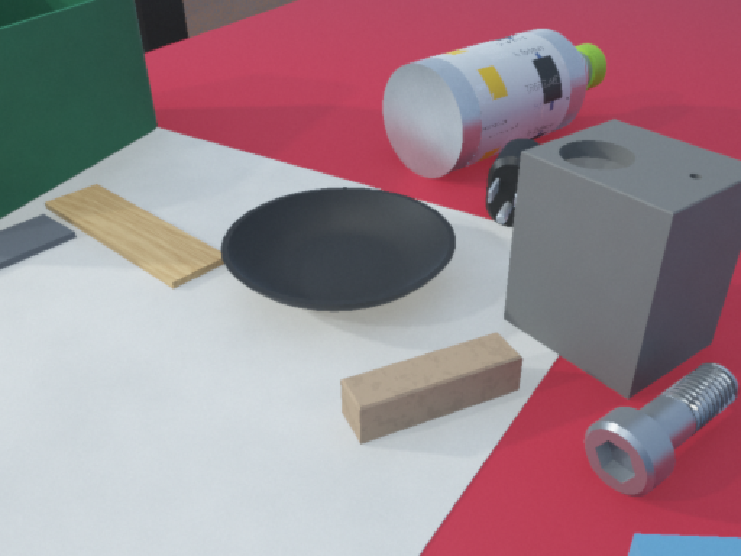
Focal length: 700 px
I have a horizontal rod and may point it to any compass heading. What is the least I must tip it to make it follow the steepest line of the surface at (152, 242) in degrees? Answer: 0 deg
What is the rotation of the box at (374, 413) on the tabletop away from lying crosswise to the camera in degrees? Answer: 24 deg
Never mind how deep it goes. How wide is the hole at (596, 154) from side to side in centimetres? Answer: 2.6 centimeters
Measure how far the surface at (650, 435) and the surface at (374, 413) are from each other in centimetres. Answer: 8.4 centimeters
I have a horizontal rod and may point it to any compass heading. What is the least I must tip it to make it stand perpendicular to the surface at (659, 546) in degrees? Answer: 90 deg
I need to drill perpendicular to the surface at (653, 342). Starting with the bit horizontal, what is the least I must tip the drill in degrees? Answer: 0 deg
